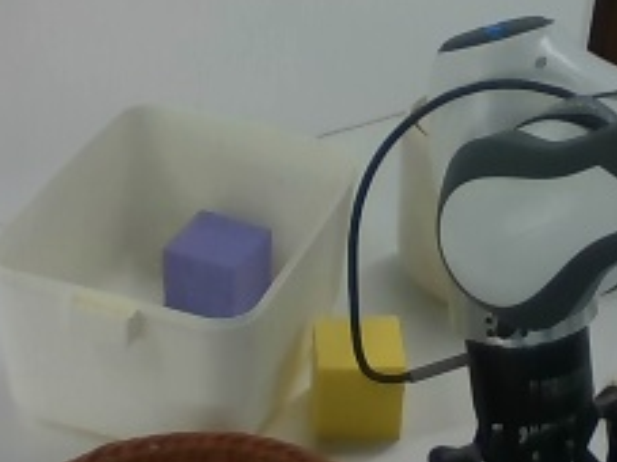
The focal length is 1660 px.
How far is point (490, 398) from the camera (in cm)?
97.6
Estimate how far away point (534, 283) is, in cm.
79.9
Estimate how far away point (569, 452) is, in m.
1.007
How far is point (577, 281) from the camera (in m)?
0.793
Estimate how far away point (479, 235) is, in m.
0.802
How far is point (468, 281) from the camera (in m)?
0.818
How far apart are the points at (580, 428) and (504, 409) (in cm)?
6.6
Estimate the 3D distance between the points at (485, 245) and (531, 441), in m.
0.231
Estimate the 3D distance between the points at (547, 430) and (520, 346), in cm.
6.0
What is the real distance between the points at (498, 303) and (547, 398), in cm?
16.5
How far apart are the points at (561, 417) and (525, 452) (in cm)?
3.8
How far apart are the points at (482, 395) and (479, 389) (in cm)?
0.4
